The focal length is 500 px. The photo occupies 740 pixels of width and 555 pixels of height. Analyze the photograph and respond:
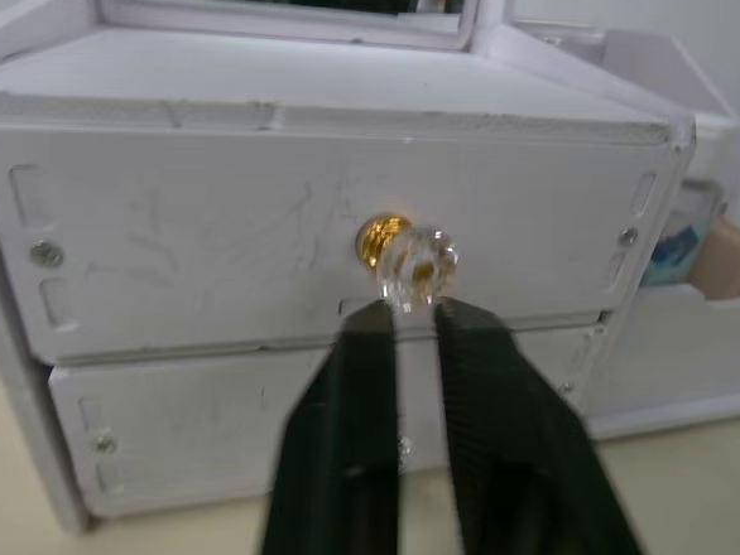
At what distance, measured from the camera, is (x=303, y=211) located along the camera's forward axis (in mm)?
101

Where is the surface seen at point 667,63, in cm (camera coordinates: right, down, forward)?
(15.7, -11.3, 25.9)

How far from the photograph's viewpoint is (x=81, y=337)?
4.07 inches

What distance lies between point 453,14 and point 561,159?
153mm

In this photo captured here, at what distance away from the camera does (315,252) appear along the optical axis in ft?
0.347

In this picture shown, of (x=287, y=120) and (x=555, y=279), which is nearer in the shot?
(x=287, y=120)

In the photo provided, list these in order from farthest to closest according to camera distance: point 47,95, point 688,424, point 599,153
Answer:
1. point 688,424
2. point 599,153
3. point 47,95

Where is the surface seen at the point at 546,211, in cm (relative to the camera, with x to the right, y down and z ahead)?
(4.1, -1.5, 11.6)

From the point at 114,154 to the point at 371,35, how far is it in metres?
0.155

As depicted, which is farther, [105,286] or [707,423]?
[707,423]

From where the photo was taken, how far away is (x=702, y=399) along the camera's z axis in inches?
7.35

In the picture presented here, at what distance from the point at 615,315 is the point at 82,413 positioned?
0.142 metres

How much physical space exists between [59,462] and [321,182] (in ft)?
0.318

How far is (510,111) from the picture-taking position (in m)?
0.110

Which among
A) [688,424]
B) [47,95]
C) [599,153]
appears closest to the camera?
[47,95]

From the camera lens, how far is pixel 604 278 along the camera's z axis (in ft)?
0.434

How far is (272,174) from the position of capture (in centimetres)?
9.5

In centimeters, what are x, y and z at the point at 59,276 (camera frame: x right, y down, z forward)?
(-6.1, 0.0, 9.6)

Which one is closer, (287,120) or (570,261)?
(287,120)

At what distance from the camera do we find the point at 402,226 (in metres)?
0.106

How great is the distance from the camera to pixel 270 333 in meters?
0.114

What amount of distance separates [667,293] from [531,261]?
0.228 feet

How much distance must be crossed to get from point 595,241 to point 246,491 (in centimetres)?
11.6
